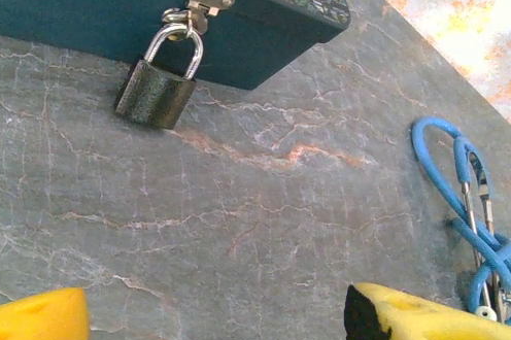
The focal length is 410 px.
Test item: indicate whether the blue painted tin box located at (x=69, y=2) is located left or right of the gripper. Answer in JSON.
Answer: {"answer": "left"}
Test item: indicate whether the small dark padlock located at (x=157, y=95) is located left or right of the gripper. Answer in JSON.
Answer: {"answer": "left"}
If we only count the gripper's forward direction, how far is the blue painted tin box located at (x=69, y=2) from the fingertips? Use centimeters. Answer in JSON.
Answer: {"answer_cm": 10.6}
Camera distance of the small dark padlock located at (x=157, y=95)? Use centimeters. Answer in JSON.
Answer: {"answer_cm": 19.0}
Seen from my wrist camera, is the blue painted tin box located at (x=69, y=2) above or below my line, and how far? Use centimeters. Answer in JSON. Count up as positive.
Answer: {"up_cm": 5.7}
